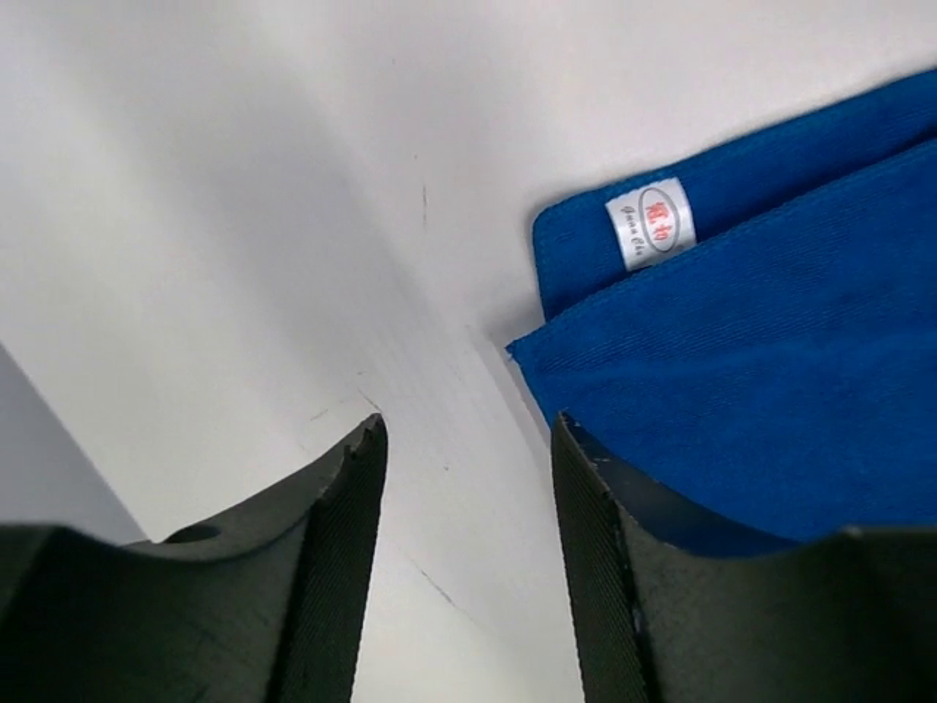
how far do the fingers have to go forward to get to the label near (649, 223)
0.082 m.
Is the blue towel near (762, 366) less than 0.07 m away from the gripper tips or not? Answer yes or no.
No.
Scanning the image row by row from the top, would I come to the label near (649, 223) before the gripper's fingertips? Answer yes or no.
Yes.
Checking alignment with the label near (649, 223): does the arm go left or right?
Right.
